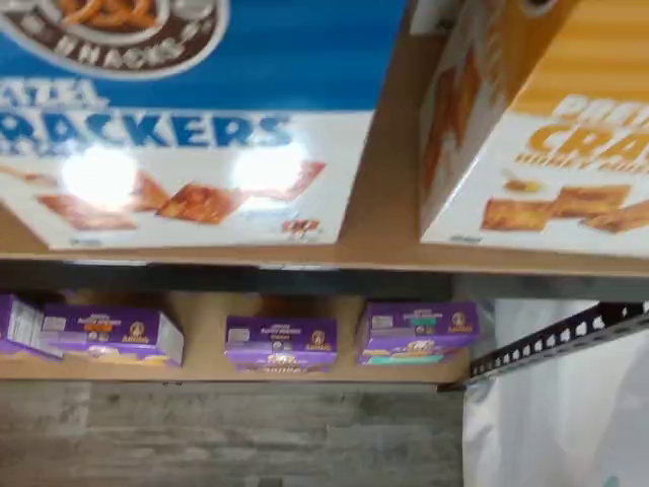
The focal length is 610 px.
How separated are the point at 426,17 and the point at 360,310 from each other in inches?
26.38

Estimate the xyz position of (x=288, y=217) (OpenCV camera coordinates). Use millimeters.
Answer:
(-20, -17, 276)

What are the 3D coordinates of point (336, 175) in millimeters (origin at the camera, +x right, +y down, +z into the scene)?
(1, -31, 235)

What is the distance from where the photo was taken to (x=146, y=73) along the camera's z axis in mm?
169

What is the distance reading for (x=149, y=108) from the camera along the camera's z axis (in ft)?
0.60

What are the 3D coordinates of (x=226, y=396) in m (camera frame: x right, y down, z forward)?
(-0.173, 0.230, 0.995)

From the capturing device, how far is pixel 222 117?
0.622ft

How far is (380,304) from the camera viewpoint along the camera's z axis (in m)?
0.78

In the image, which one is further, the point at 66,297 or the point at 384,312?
the point at 66,297

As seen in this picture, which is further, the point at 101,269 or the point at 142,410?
the point at 142,410

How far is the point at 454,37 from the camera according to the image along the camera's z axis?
26.2 cm

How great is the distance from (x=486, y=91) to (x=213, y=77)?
0.316ft

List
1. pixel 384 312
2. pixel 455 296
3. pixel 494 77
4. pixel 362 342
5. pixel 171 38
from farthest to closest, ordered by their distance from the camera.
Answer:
pixel 362 342 > pixel 384 312 > pixel 455 296 > pixel 494 77 > pixel 171 38

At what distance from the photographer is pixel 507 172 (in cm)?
23.2

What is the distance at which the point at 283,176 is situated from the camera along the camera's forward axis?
0.761ft

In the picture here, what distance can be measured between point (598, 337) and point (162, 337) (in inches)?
19.83

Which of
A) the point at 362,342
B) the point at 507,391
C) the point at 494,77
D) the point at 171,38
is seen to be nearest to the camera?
the point at 171,38

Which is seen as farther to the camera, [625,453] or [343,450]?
[343,450]

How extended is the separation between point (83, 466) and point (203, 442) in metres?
0.18

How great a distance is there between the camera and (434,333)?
77.1cm

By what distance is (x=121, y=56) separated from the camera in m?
0.16

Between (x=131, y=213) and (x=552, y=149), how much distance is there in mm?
170

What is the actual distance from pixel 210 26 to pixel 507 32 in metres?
0.10
